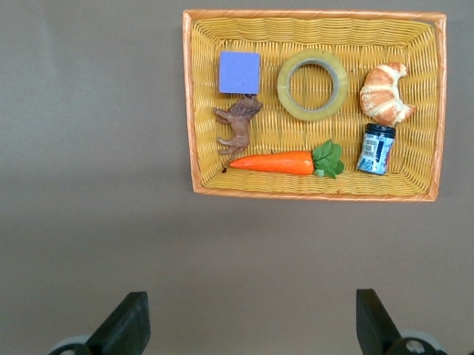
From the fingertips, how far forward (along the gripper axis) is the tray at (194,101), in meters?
0.402 meters.
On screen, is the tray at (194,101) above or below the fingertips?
Above.
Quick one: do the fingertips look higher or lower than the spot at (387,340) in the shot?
Higher.
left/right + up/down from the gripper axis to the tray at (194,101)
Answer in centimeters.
Left 11.3 centimeters, up 11.6 centimeters.
